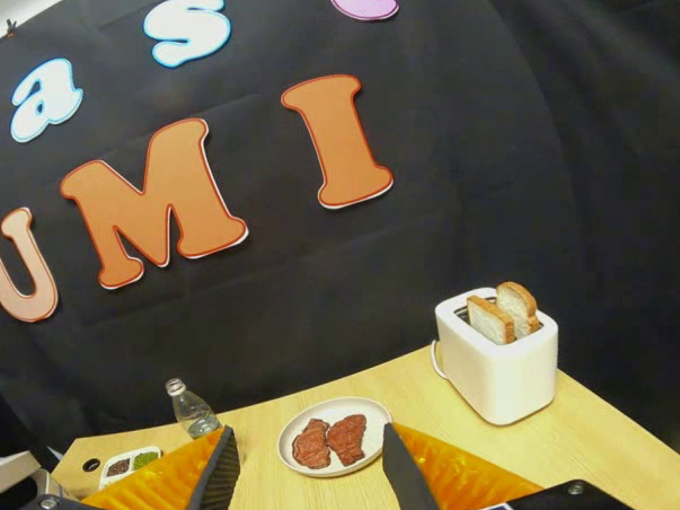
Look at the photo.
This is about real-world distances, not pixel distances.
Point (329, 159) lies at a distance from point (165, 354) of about 23.5in.
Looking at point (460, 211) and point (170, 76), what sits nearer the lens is point (170, 76).
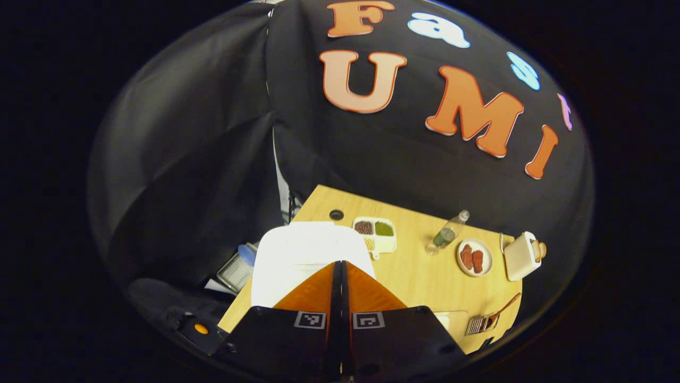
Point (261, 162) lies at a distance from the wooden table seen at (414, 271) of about 35.9in.
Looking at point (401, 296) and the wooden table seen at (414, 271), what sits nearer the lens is point (401, 296).
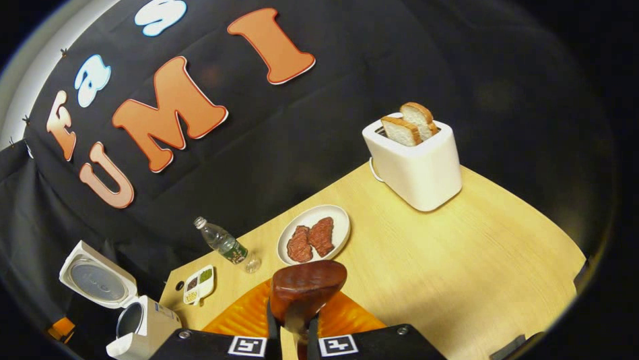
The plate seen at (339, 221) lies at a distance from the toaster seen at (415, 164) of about 10.4in.
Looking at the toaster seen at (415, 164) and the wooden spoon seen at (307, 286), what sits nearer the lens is the wooden spoon.
